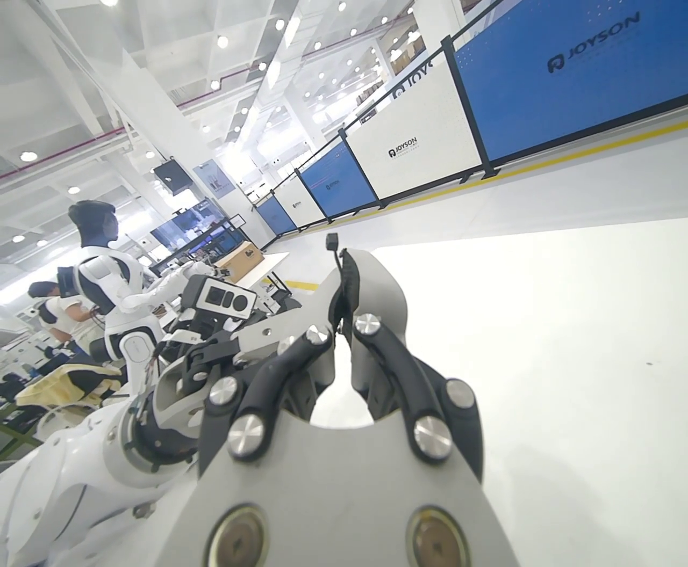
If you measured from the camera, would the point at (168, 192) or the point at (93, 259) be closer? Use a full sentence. Looking at the point at (168, 192) and the point at (93, 259), the camera sits closer to the point at (93, 259).
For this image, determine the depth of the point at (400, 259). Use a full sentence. By my estimate, the point at (400, 259) is 0.60m from the camera.
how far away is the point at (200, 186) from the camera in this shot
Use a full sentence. The estimated depth of the point at (200, 186) from the camera is 4.55m.
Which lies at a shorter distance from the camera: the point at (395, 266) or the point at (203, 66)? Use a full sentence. Between the point at (203, 66) and the point at (395, 266), the nearer to the camera turns out to be the point at (395, 266).
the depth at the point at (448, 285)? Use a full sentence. The distance between the lens and the point at (448, 285) is 0.43m.
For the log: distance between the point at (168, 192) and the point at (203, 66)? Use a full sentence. The distance separating the point at (168, 192) and the point at (203, 66) is roughly 2.61m.
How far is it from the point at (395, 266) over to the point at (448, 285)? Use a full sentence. The distance from the point at (395, 266) to the point at (448, 285) is 0.17m.
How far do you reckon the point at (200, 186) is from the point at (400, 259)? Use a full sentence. The Euclidean distance from the point at (200, 186) to the point at (400, 259) measures 5.15m.
